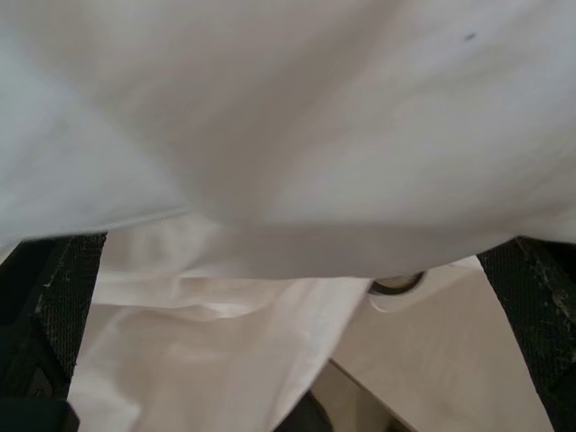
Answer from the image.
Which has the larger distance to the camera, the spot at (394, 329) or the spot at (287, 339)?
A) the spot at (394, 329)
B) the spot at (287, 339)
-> A) the spot at (394, 329)
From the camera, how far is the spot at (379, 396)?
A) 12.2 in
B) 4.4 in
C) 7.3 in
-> A) 12.2 in
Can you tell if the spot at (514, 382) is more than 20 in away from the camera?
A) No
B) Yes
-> A) No
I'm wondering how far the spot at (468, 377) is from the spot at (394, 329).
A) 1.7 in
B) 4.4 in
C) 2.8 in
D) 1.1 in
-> C) 2.8 in
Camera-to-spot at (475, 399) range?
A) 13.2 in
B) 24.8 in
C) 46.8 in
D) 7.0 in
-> A) 13.2 in
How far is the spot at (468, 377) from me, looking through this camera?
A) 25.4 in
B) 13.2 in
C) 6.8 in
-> B) 13.2 in
